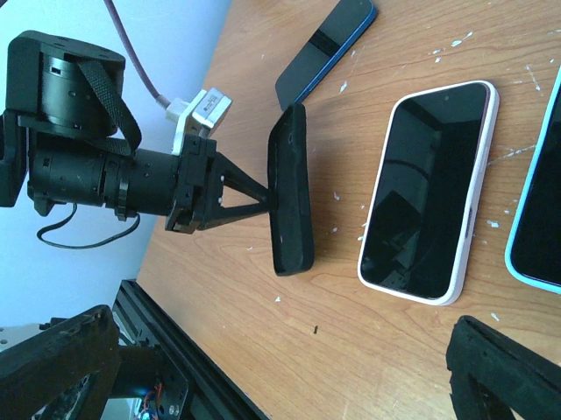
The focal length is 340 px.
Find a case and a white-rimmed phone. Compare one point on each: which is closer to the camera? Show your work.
Case: at (289, 189), depth ≈ 31.0 cm
White-rimmed phone: at (429, 189), depth ≈ 22.9 cm
Comparison: 22.9 < 31.0
Closer: white-rimmed phone
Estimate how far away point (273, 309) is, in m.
0.33
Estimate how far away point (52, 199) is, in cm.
27.3
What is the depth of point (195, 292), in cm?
46.2
